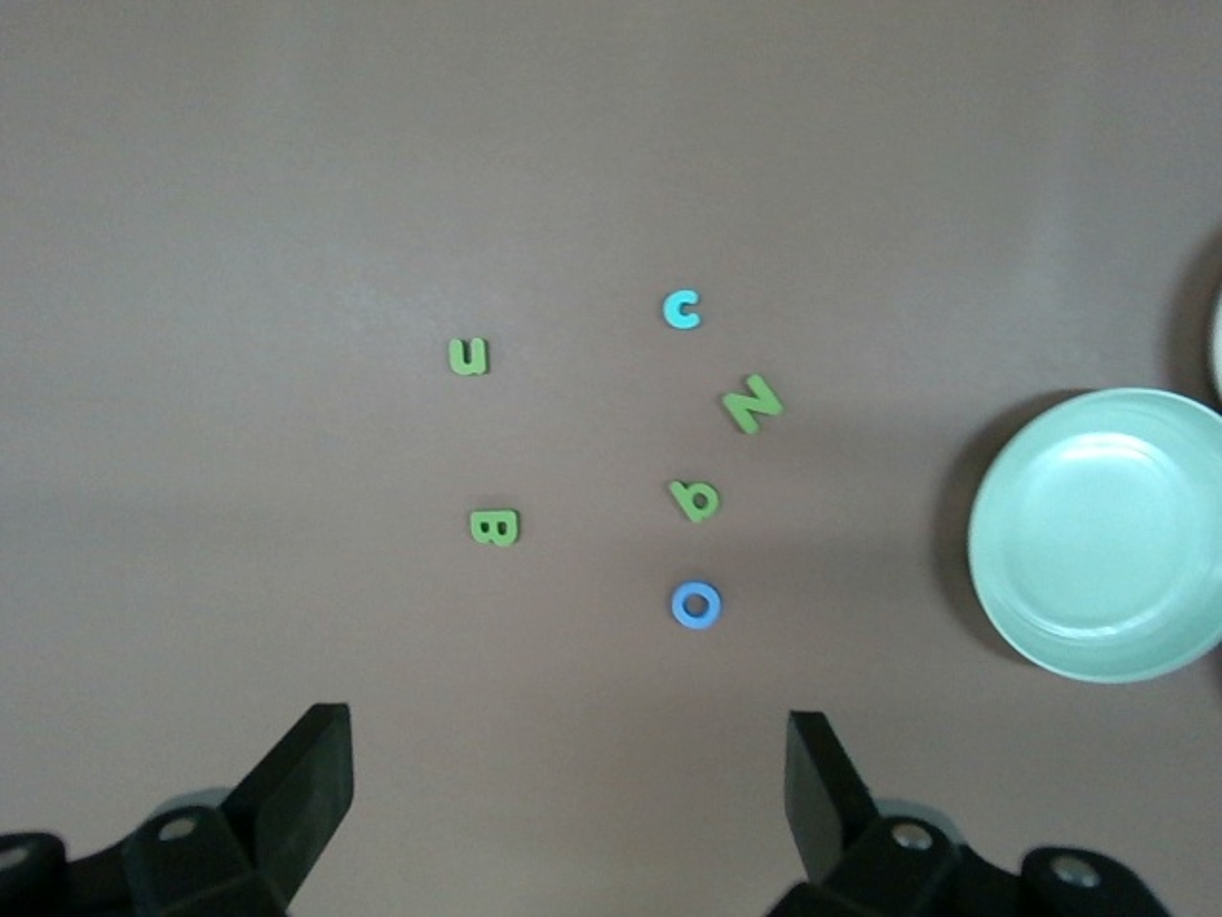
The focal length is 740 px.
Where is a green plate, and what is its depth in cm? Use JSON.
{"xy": [1096, 514], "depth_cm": 50.2}
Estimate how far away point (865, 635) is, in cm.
52.0
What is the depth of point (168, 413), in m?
0.506
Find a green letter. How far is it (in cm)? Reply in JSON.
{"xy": [739, 405], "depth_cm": 49.5}
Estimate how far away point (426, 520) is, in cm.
51.4
